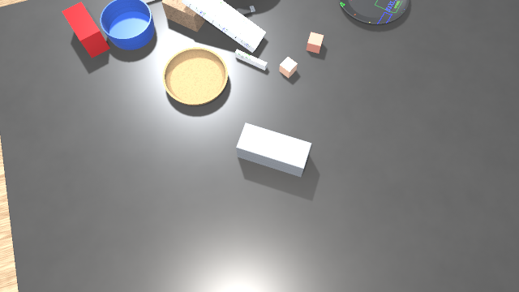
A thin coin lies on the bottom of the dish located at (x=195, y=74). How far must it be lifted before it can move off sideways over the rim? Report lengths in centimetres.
1.7
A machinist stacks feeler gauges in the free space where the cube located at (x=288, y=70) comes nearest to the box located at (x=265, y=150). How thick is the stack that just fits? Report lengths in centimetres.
13.9
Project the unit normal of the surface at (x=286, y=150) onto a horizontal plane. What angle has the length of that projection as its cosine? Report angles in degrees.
90
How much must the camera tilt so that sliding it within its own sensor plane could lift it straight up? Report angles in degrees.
70
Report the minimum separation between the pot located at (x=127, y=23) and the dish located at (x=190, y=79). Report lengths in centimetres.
7.0
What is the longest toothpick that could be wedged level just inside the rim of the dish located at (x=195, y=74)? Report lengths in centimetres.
11.8
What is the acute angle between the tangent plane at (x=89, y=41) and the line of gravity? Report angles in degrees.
1
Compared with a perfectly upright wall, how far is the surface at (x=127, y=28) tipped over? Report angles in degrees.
90
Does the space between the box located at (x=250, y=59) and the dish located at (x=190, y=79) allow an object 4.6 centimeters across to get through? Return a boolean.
False
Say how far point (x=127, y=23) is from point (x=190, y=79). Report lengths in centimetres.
19.3
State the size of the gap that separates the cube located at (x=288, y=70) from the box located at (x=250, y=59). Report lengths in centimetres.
2.6
